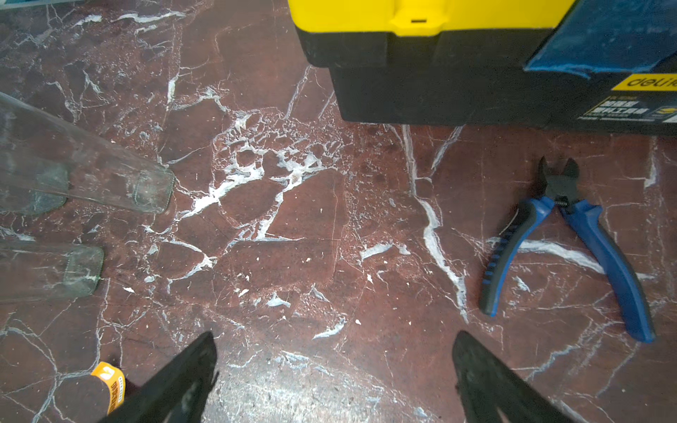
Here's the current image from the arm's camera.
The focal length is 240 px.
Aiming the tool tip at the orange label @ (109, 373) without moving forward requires 24.4 cm to the left and 17.8 cm down.
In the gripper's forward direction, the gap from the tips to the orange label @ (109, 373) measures 9.2 cm.
